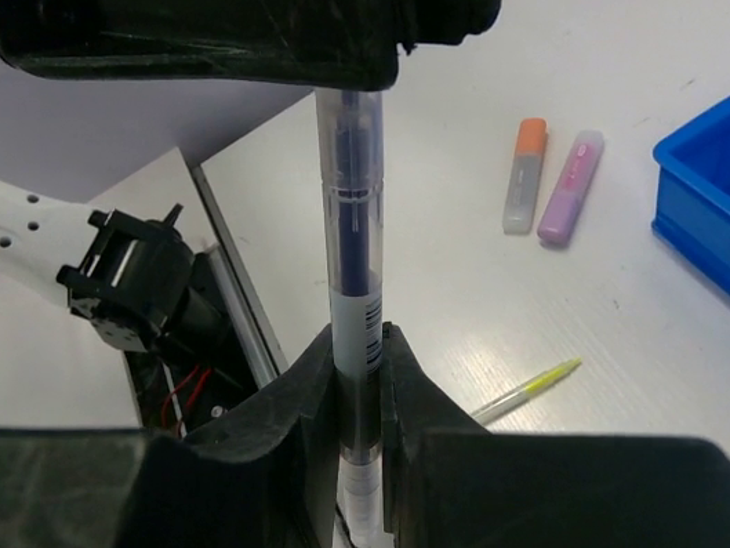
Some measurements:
is point (8, 203) closer than 200 mm to the camera
(yes/no) No
Is point (599, 124) more remote from the camera than point (98, 87)? (yes/no) No
Of point (536, 129) and point (60, 329), which has the smaller depth? Point (536, 129)
1000 mm: is point (244, 395) farther than that from the camera? (yes/no) No
